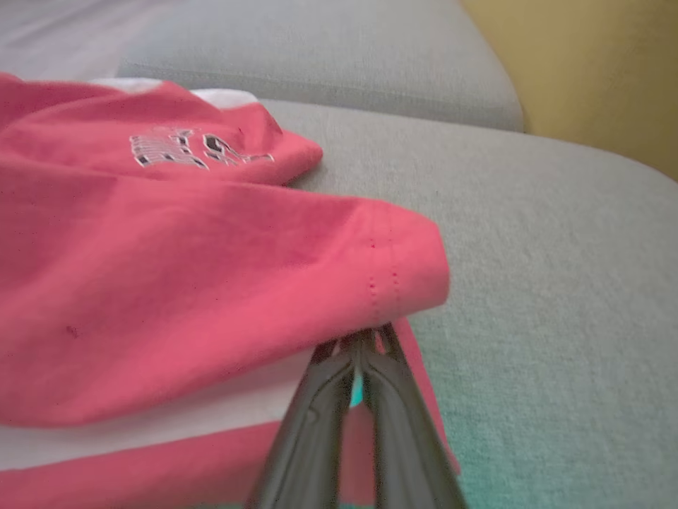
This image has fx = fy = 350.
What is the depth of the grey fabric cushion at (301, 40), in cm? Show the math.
Real size ≈ 47.8 cm
Edges: (157, 22), (501, 67)
Size in pixels = √((501 - 157)² + (67 - 22)²) = 347 px
Depth = focal length · real size / size in pixels = 350 · 47.8 / 347 = 48.2 cm
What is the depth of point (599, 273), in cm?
19.7
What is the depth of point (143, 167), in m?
0.16
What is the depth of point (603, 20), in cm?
36.7
